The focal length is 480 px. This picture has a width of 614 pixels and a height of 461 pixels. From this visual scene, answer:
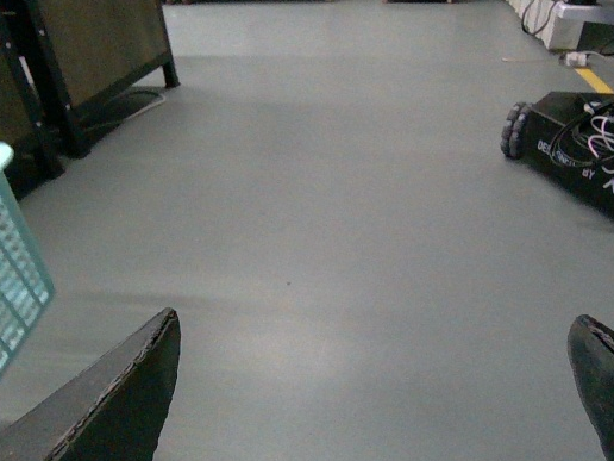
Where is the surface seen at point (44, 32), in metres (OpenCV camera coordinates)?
(-0.673, -0.508, 1.240)

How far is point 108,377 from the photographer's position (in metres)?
0.079

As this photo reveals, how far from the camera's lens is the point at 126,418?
0.081 metres

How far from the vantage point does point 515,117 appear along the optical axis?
3.895 ft

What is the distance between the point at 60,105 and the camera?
1.327 m

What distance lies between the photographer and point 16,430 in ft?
0.227

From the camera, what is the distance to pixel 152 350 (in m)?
0.087

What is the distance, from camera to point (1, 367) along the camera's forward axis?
0.507m

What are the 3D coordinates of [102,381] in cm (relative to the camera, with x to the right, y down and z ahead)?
(-3.2, 2.4, 7.8)

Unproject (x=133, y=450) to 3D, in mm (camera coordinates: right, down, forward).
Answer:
(-30, 38, 84)

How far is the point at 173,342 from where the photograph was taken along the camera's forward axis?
0.321 feet

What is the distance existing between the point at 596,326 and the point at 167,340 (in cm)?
8.4

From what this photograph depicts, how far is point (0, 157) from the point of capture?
486 mm
